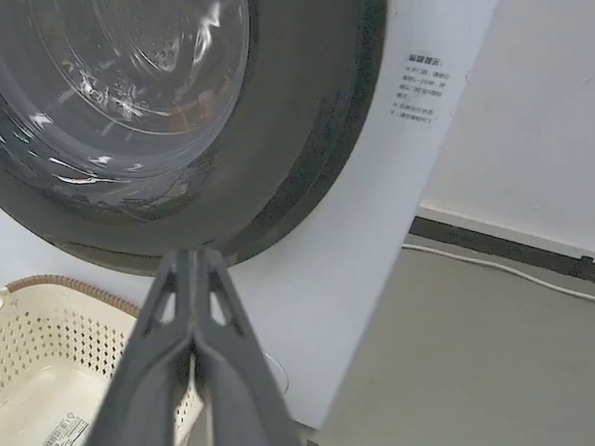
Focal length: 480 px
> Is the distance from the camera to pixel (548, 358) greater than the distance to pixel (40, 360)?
Yes.
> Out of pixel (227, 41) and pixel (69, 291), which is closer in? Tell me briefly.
Pixel (227, 41) is closer to the camera.
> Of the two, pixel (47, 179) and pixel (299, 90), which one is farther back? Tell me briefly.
My answer is pixel (47, 179).
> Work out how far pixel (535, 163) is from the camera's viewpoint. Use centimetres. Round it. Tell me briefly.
Pixel (535, 163) sits about 93 cm away.
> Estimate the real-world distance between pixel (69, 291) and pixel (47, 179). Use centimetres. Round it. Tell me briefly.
Straight line: 18 cm.
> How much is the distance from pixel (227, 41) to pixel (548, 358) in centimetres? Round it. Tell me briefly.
approx 73 cm
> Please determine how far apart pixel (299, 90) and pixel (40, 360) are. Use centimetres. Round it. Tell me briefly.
My estimate is 52 cm.
